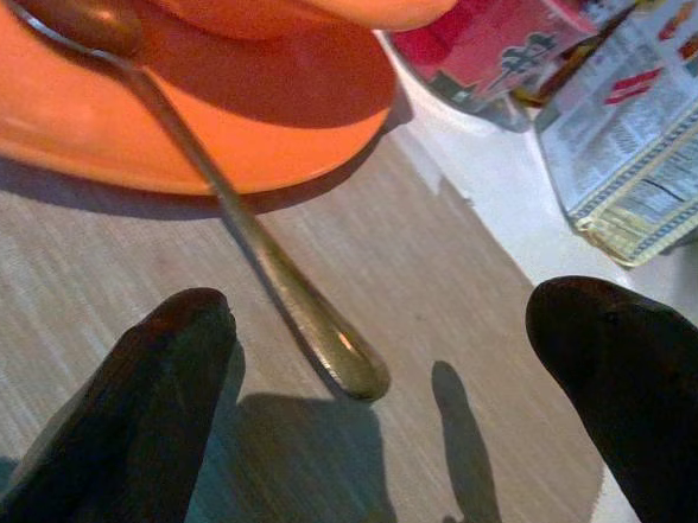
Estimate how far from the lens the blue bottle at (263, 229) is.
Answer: I can't tell, because I don't see any blue bottle.
How far is the surface at (144, 389) from where the picture was taken?
Answer: 6.5 cm
So is the surface at (467, 458) further from the camera than 10 cm, would you say? Write 1 for yes and 0 for no.
Answer: 1
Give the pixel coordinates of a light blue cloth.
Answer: This image doesn't seem to have a light blue cloth in it.
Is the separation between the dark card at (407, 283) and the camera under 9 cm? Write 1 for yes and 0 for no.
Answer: There isn't a dark card in this view.
